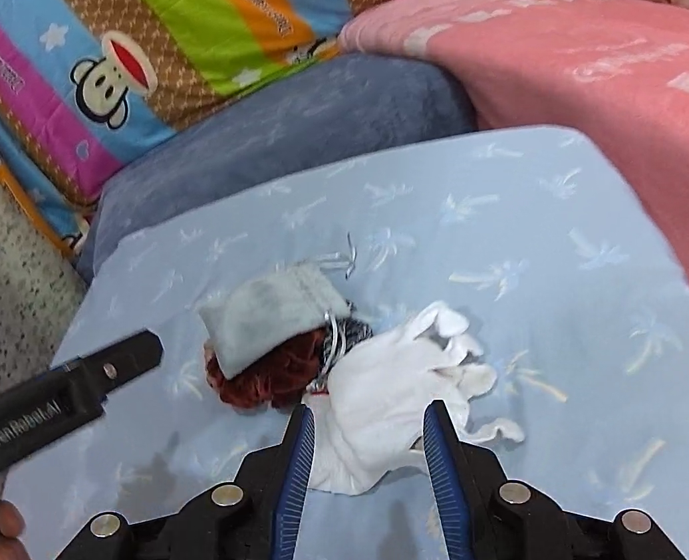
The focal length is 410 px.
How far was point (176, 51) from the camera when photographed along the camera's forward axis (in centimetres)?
75.9

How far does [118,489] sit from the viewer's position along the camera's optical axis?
26.2cm

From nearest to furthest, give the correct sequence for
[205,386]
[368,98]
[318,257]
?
1. [205,386]
2. [318,257]
3. [368,98]

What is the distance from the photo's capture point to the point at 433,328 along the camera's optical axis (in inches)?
9.21

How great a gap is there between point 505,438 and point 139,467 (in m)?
0.27

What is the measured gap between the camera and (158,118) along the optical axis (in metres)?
0.84

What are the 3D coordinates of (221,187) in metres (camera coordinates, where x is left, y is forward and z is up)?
(0.194, 0.618, 0.148)

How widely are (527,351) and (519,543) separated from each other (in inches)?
7.47

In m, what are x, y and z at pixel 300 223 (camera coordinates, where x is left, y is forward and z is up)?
(0.044, 0.410, 0.057)

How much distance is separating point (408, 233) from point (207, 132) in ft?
2.23

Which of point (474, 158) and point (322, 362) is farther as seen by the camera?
point (474, 158)

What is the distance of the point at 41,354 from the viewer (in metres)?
0.72

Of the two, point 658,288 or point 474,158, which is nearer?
point 658,288

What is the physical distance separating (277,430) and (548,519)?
0.709 feet

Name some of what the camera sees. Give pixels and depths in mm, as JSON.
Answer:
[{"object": "white glove", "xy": [399, 397], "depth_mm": 206}]

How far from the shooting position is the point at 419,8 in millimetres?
812

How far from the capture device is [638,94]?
0.33 metres

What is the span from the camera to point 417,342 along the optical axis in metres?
0.23
